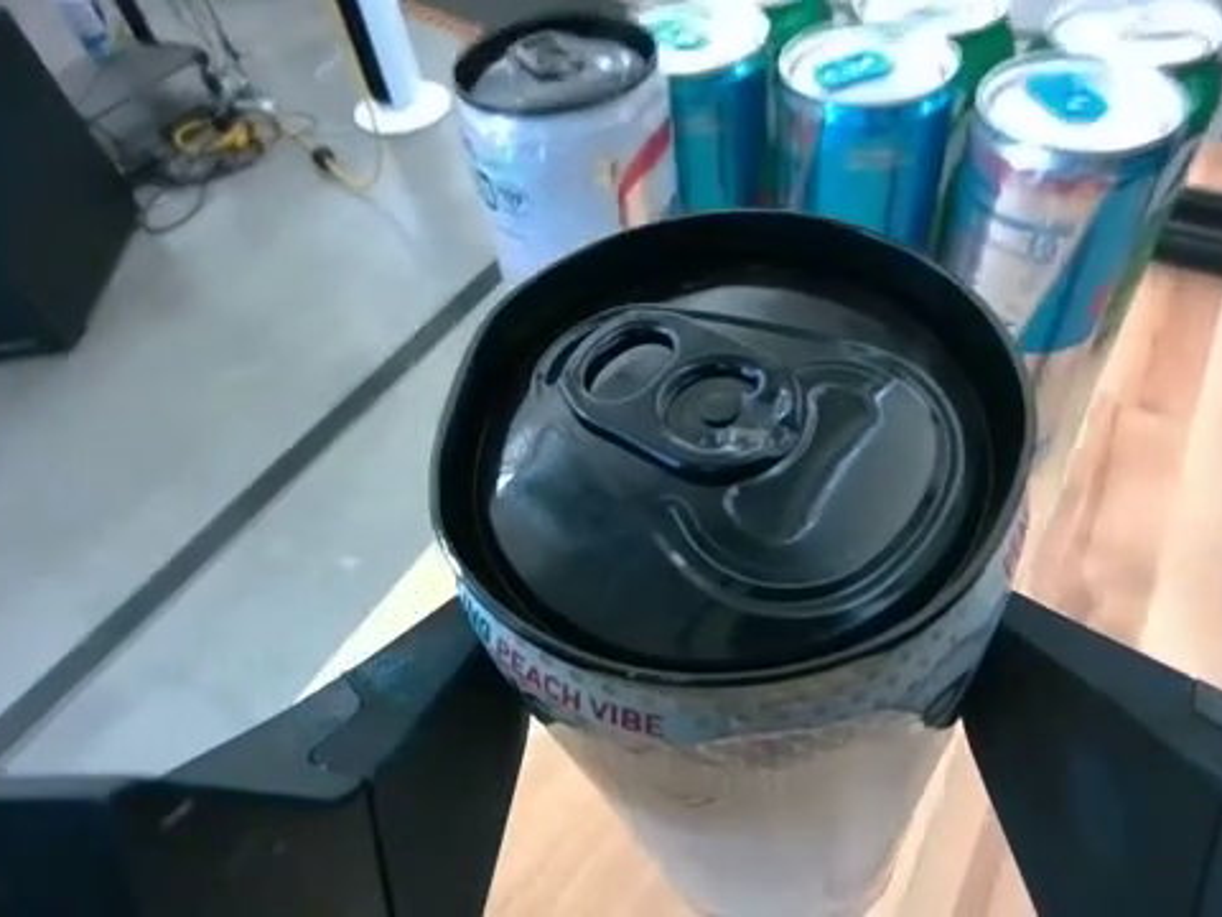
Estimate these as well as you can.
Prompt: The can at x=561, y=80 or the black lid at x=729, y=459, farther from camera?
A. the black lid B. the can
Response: B. the can

